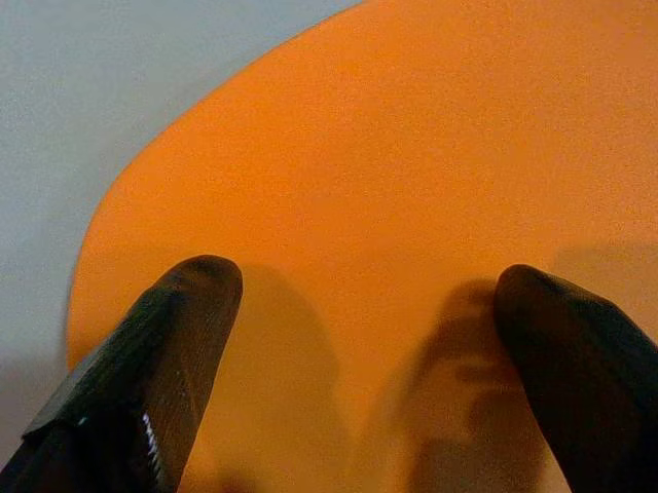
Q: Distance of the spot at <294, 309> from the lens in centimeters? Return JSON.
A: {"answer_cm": 10}
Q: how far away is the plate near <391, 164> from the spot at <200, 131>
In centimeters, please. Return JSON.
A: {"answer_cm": 6}
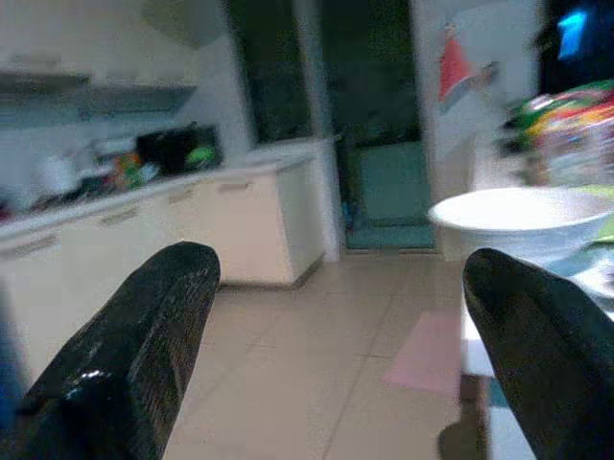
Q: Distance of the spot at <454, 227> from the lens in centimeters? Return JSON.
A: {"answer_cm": 36}
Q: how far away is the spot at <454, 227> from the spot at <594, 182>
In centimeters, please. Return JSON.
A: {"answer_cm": 38}
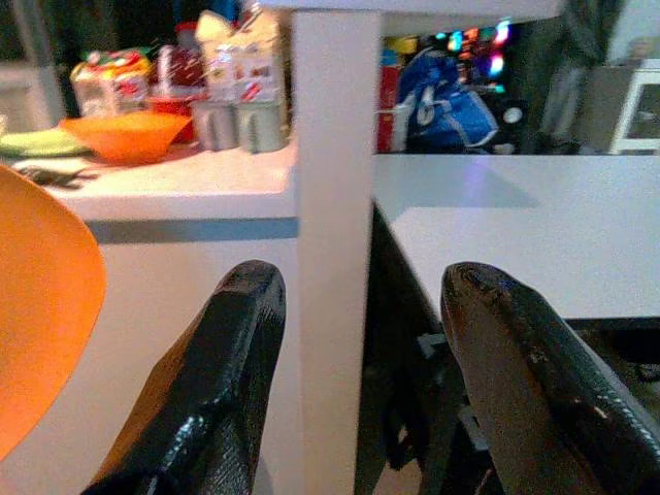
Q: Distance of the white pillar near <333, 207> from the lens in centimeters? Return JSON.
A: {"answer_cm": 53}
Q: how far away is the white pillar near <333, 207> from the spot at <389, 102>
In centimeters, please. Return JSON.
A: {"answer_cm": 61}
